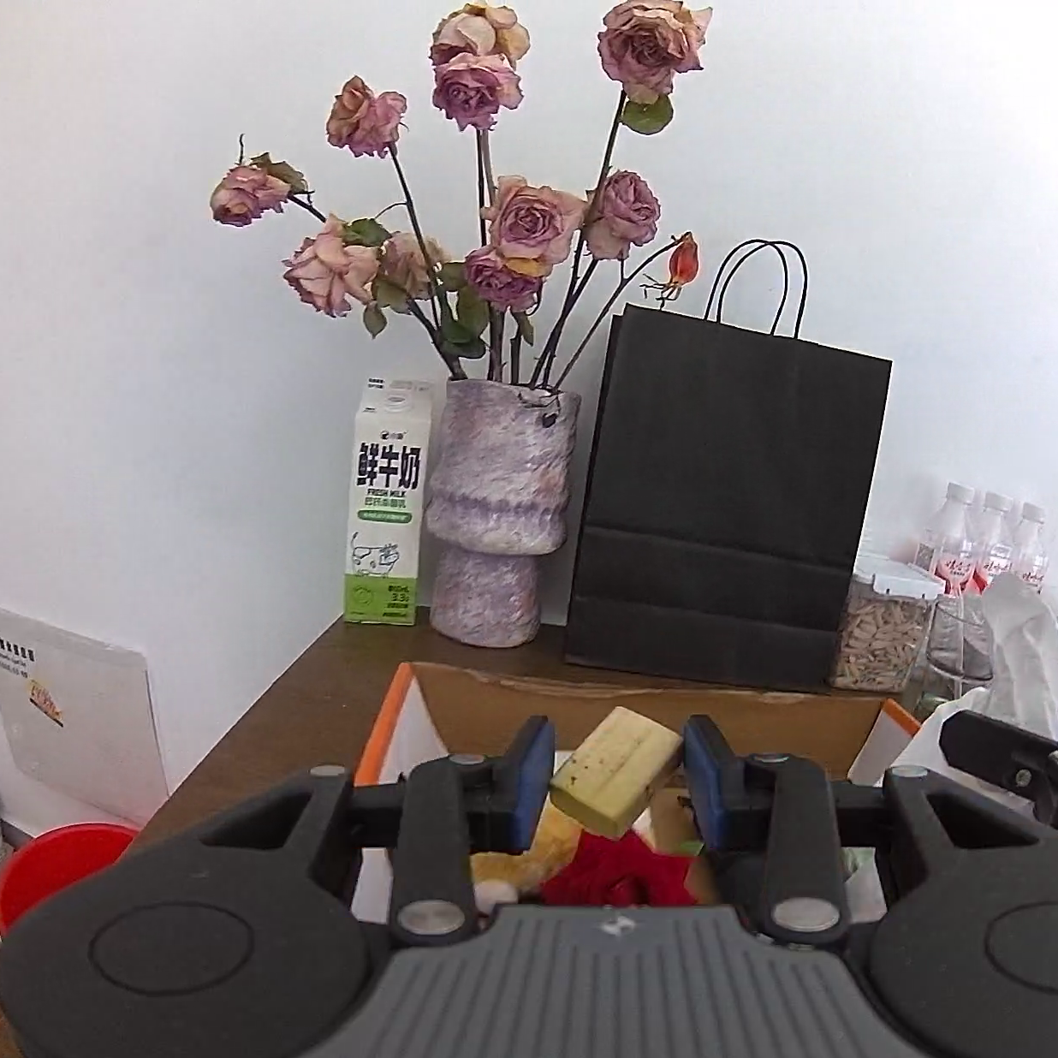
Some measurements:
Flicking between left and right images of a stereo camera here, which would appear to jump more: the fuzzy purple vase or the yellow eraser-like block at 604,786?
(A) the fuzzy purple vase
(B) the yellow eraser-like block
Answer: B
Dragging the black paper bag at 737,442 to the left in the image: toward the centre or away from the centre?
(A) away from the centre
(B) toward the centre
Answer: B
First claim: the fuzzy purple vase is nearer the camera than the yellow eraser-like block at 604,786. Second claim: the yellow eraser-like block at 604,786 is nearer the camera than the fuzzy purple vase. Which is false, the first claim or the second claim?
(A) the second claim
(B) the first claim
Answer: B
